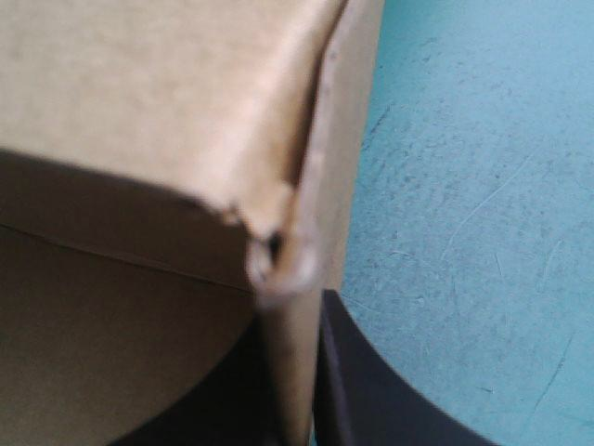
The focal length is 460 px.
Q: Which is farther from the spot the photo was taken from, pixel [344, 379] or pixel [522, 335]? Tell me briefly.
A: Pixel [522, 335] is deeper.
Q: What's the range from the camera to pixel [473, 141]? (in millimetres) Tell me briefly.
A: It's about 291mm away.
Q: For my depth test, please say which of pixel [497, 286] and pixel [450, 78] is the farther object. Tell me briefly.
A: It would be pixel [450, 78].
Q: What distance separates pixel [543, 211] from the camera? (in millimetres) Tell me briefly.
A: I'd estimate 262mm.
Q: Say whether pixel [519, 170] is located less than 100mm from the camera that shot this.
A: no
